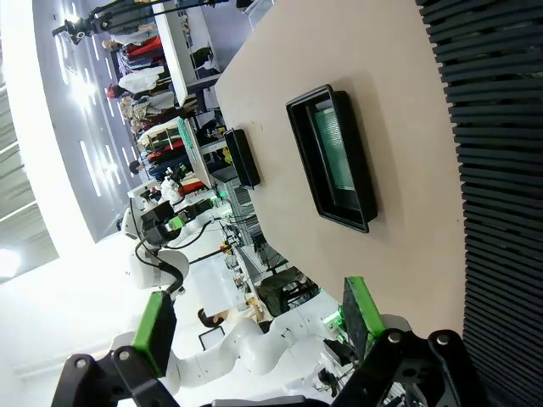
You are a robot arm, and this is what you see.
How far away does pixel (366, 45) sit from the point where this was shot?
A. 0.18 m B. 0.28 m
B.
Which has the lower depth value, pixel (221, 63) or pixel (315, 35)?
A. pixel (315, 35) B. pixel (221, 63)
A.
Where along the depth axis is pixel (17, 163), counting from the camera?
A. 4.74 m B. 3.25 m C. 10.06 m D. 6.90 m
B.
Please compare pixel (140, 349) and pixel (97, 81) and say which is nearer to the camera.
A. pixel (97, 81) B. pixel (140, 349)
B.
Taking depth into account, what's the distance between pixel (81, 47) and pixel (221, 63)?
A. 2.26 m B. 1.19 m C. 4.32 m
C.
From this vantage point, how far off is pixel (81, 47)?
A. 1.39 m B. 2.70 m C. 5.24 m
C.
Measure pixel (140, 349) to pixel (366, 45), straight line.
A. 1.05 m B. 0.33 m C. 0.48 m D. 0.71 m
B.
